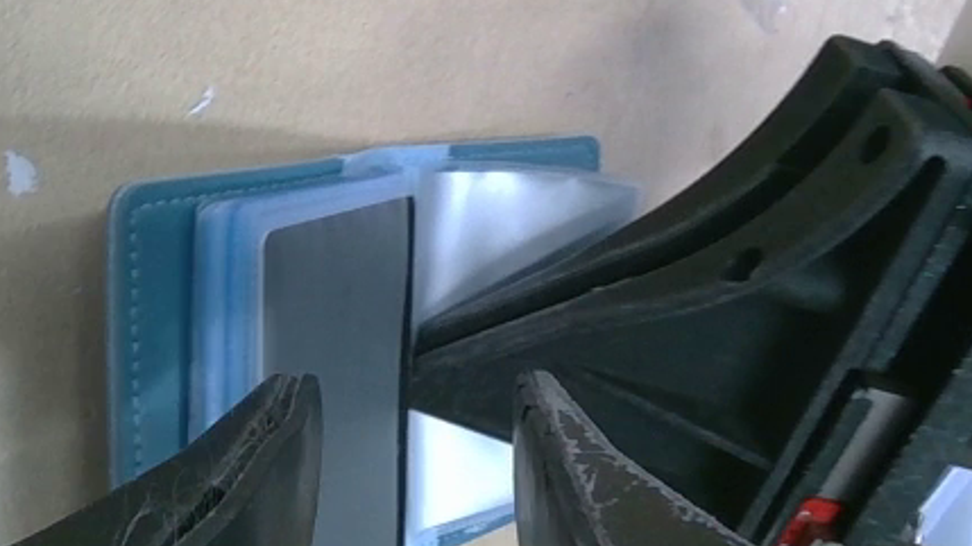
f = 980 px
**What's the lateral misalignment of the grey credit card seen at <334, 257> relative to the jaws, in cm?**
Left by 1.7 centimetres

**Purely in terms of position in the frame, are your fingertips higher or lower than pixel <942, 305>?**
Lower

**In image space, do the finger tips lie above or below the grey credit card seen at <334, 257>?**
Below

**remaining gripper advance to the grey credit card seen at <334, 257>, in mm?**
40 millimetres

